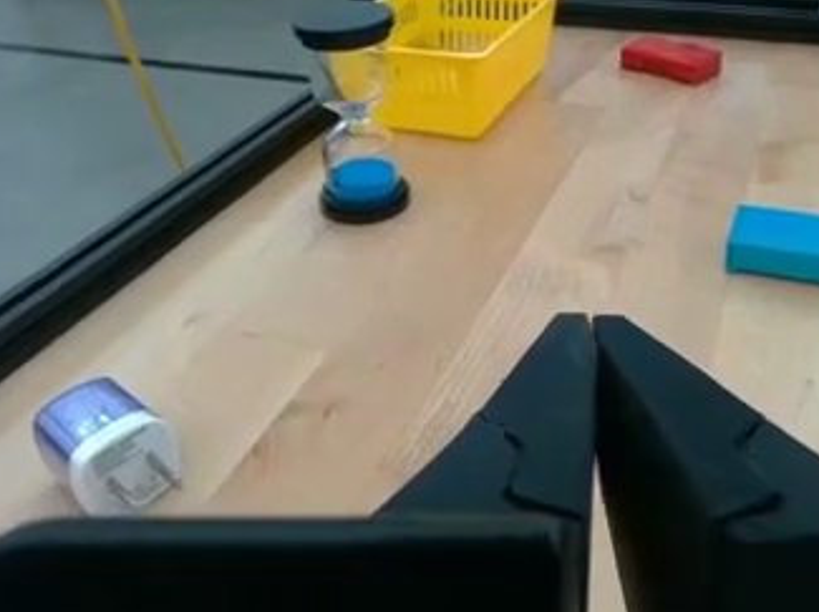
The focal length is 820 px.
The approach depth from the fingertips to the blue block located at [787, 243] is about 221 mm.
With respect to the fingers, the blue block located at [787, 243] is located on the right.
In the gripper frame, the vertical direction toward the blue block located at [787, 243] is down.
